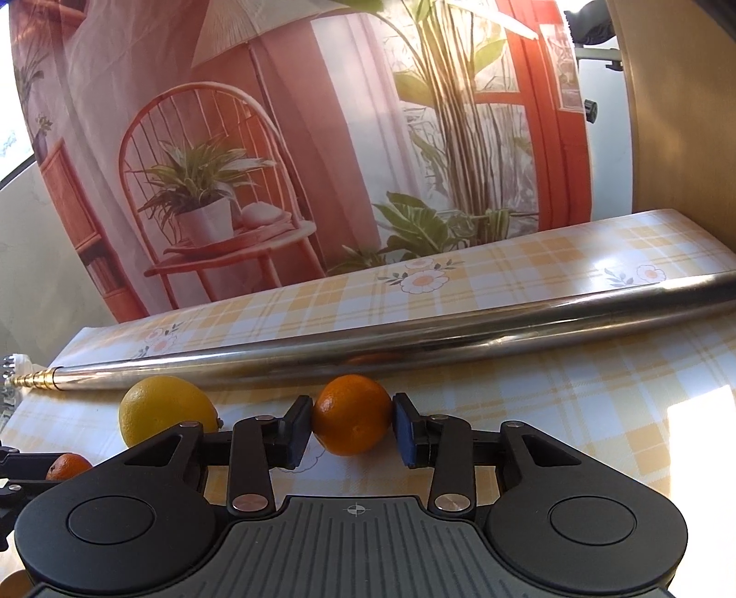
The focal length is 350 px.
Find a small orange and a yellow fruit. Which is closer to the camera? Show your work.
Small orange: pixel (351, 414), depth ≈ 12.8 cm
Yellow fruit: pixel (162, 401), depth ≈ 16.5 cm
Comparison: 12.8 < 16.5
Closer: small orange
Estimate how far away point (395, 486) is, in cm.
14.1
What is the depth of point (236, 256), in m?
0.685
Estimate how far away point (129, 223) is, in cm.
67.9
